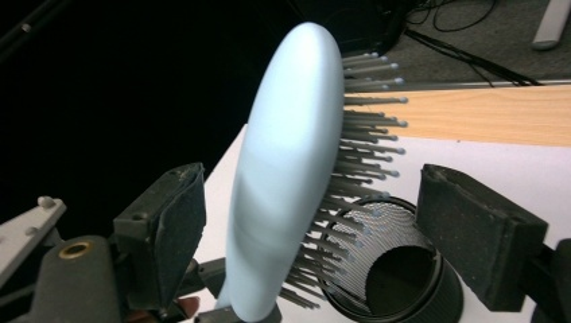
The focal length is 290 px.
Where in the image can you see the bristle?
(366,121)

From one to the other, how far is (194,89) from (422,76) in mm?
1017

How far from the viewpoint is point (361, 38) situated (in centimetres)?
155.8

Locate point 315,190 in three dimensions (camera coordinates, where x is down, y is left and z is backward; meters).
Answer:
(0.008, -0.008, -0.080)

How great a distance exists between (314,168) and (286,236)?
0.075ft

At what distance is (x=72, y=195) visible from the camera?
0.970 metres

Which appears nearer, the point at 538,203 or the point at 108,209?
the point at 538,203

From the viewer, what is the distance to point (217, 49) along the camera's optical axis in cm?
129.7

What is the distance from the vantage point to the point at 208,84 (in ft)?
4.204

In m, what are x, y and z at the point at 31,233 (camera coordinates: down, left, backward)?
(0.032, 0.110, -0.127)

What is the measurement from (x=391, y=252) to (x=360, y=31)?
1.489 meters

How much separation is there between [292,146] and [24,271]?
145 millimetres

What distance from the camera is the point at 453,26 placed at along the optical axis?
1402 millimetres

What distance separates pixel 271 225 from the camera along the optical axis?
86 mm

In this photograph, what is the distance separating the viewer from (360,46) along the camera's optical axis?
158.7 centimetres

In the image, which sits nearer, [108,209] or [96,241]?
[96,241]

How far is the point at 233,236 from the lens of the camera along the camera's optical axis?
0.322 ft

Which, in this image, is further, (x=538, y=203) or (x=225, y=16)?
(x=225, y=16)
